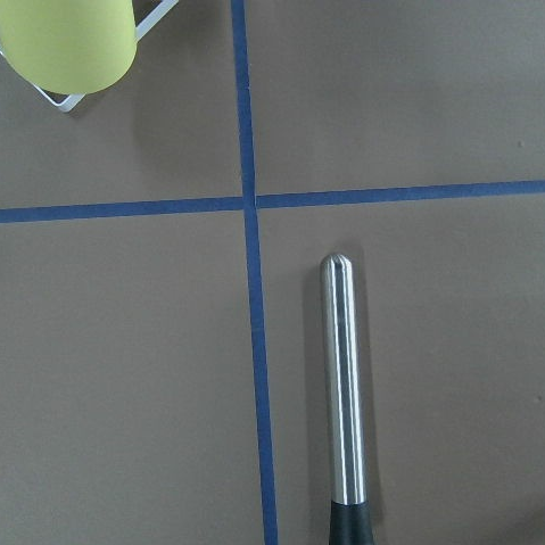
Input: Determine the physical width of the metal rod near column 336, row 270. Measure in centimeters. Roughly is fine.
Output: 2 cm.
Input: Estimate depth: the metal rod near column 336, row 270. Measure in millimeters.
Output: 372 mm.
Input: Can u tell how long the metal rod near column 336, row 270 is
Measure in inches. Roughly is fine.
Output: 7 in.
